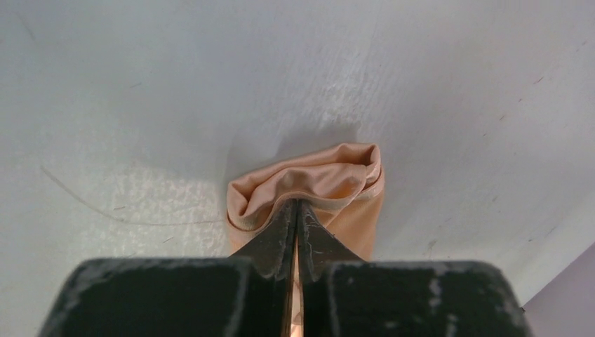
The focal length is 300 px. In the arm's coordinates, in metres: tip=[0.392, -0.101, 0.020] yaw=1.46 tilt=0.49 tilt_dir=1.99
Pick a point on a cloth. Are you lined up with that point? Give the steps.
Cloth: pixel (333, 177)
Going straight down, the gripper lands at: (288, 194)
Offset right in the image ≈ 0.017 m
Offset up in the image ≈ 0.016 m
Image right, in the arm's axes = (cos(yaw), sin(yaw)) = (cos(1.46), sin(1.46)) = (0.111, 0.994)
Image up, in the arm's axes = (-sin(yaw), cos(yaw)) = (-0.994, 0.111)
Move = offset right × image right + offset up × image up = 0.017 × (0.111, 0.994) + 0.016 × (-0.994, 0.111) = (-0.014, 0.019) m
New position = tip + move = (0.392, -0.101) + (-0.014, 0.019) = (0.378, -0.082) m
Length of the move = √((-0.014)² + 0.019²) = 0.024 m
Lined up (within 0.02 m)? 0.024 ≥ 0.02, so no
